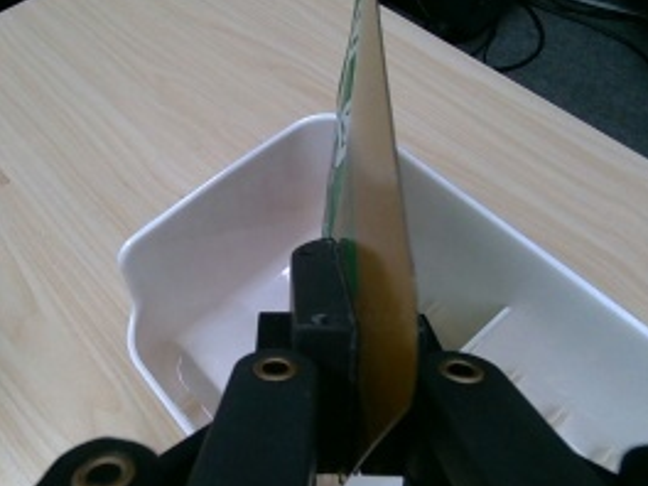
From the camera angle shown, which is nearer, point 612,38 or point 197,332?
point 197,332

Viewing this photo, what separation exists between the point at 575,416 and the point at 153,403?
20.2cm

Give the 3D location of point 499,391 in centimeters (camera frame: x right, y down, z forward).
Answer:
(2.2, 1.9, 6.9)

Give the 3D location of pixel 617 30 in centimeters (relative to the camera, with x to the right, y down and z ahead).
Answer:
(77.3, -56.3, 147.0)

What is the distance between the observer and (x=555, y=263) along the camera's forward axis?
0.698ft

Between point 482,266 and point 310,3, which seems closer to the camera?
point 482,266

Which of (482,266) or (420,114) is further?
(420,114)

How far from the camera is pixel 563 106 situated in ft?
4.342

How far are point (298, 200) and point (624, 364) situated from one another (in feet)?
0.526

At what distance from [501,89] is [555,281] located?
0.220 m

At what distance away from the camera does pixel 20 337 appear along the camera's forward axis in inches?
10.95

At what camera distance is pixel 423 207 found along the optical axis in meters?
0.248

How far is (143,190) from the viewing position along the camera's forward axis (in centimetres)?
33.3

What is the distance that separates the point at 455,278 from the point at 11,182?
0.281 meters

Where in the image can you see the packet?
(369, 180)

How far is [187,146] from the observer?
353 mm

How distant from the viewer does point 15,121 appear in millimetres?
358

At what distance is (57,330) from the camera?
0.924 ft
